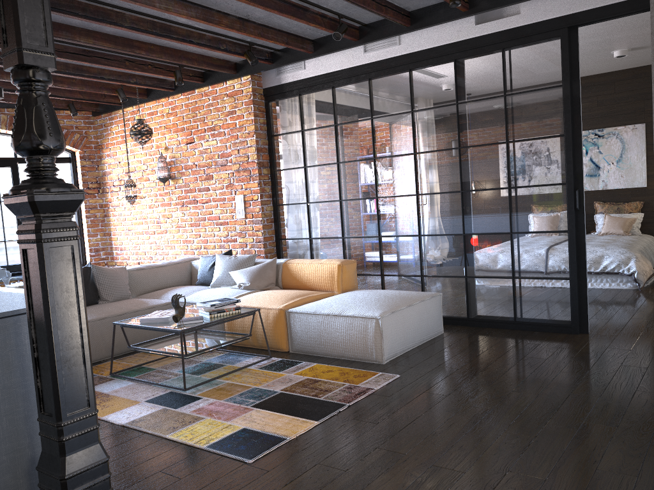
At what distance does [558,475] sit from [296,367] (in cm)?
213

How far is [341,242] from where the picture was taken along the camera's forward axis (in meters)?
5.74

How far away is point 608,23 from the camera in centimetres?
553

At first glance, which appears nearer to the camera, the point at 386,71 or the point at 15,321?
the point at 15,321

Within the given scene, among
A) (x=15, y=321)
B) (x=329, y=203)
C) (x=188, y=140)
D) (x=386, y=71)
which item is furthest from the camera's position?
(x=188, y=140)

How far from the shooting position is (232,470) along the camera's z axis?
254cm

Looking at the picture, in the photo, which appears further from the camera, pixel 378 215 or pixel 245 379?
pixel 378 215

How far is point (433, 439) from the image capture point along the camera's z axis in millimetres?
2706

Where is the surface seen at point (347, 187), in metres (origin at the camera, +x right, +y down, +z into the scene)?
(0.21, -0.60, 5.62)

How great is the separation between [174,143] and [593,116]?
5.80 meters

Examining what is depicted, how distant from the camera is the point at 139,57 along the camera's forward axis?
18.1 ft

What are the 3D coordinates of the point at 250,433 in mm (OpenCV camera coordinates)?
(-393, 953, 2917)

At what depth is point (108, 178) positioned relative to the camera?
765 centimetres

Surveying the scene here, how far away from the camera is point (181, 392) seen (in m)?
3.68

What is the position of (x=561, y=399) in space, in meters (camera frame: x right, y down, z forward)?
(1.28, 0.83, 3.11)

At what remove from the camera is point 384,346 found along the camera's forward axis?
4019 millimetres

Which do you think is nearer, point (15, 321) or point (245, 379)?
point (15, 321)

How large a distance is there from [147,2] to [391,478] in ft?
11.2

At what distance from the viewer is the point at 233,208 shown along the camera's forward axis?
6.31 meters

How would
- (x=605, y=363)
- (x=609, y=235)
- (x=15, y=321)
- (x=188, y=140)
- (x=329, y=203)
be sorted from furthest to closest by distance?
(x=609, y=235) > (x=188, y=140) > (x=329, y=203) > (x=605, y=363) > (x=15, y=321)

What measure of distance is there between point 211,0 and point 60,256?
2.94 m

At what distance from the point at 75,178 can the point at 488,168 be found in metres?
5.69

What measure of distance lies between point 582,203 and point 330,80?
2621mm
